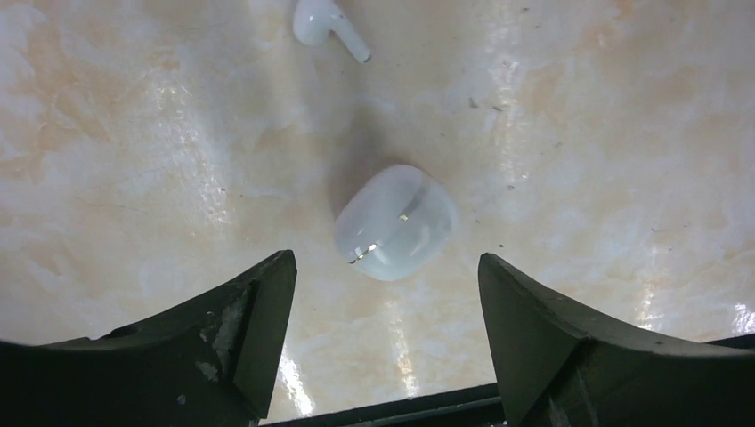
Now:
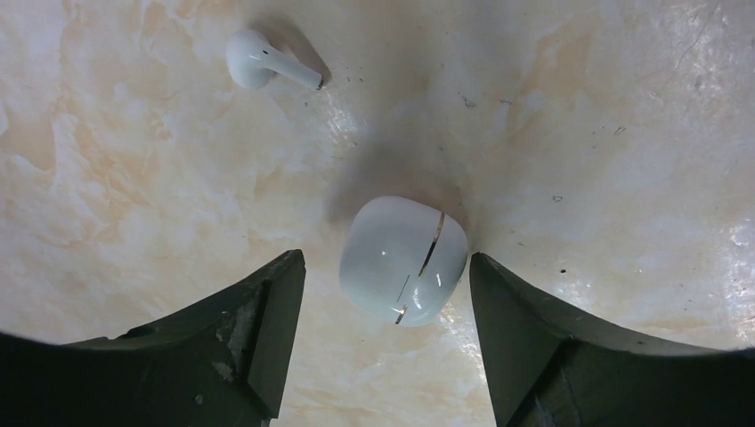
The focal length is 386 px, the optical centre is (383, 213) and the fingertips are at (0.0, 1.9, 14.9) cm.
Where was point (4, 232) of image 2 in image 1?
out of view
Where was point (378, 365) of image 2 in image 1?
[323, 335]
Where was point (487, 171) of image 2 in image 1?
[470, 159]
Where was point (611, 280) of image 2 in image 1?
[529, 255]
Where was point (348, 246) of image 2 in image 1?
[350, 216]
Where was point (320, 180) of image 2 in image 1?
[331, 143]
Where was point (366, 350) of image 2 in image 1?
[315, 320]
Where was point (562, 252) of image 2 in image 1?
[503, 230]
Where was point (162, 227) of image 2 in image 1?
[114, 167]
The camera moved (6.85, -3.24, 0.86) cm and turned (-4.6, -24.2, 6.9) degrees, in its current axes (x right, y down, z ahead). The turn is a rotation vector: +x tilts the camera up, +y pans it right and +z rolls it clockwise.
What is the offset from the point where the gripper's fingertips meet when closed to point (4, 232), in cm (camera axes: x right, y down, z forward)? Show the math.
In image 1: out of view, so can't triangulate
Estimated depth ≈ 22.6 cm
Right of the camera ≈ -22.5 cm
Down from the camera ≈ 1.1 cm
Offset = (right, down, depth) - fingertips = (-22.5, 1.1, 22.6) - (0.0, 1.9, 14.9) = (-22.5, -0.8, 7.7) cm
Between the fingers? no
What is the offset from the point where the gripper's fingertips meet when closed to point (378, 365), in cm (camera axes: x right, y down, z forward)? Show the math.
In image 1: (323, 335)
Lens distortion: small
Corrected for the turn = (323, 335) rotated by (4.6, 24.2, -6.9) degrees = (502, 301)
Parallax in x = 502 - 378 = 124 px
Pixels from centre = 502 - 383 = 119 px
Depth = (focal length × move right - pixels from centre × move ahead) / parallax = (386 × 6.85 - 119 × 0.86) / 124 = (2644.1 - 102.34) / 124 = 2541.76 / 124 = 20.5 cm
Right of the camera = (x - centre x) × depth / focal length = (378 - 383) × 20.5 / 386 = -0.3 cm
Down from the camera = (y - centre y) × depth / focal length = (365 - 213) × 20.5 / 386 = 8.1 cm
Offset = (right, down, depth) - fingertips = (-0.3, 8.1, 20.5) - (0.0, 1.9, 14.9) = (-0.3, 6.2, 5.6) cm
Between the fingers? no
